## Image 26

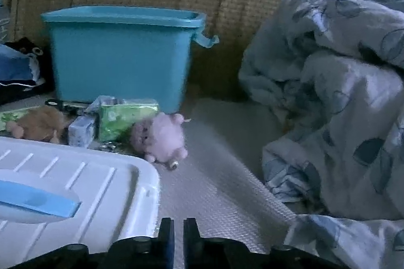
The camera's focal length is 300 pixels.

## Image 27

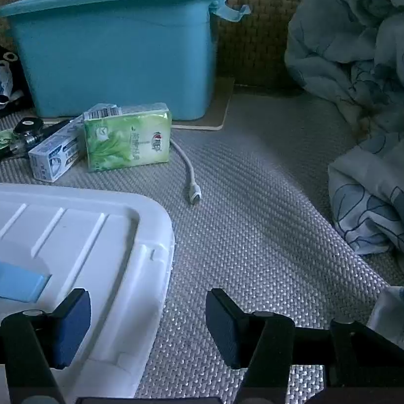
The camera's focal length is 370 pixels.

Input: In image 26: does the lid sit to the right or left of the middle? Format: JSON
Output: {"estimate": "left"}
